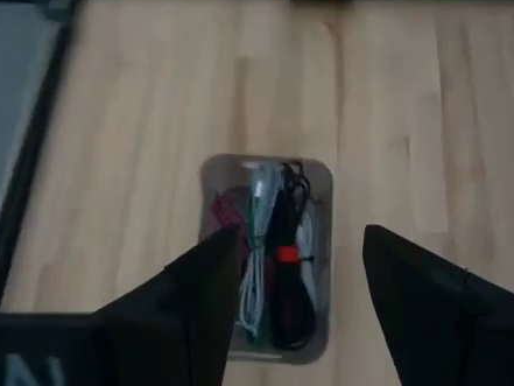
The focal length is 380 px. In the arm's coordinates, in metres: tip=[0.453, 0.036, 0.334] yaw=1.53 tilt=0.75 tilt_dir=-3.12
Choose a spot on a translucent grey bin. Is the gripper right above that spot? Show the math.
Translucent grey bin: pixel (227, 169)
Where the gripper would land: (302, 313)
Error right in the image: about -0.080 m
Error up in the image: about 0.153 m
Image right, in the arm's axes = (cos(yaw), sin(yaw)) = (cos(1.53), sin(1.53)) = (0.041, 0.999)
Image up, in the arm's axes = (-sin(yaw), cos(yaw)) = (-0.999, 0.041)
Move = error right * image right + error up * image up = -0.080 * (0.041, 0.999) + 0.153 * (-0.999, 0.041) = (-0.156, -0.074) m
Target = tip + move = (0.453, 0.036) + (-0.156, -0.074) = (0.297, -0.038) m
Length of the move = sqrt((-0.156)^2 + (-0.074)^2) = 0.173 m
Lined up (within 0.02 m)? 0.173 >= 0.02, so no
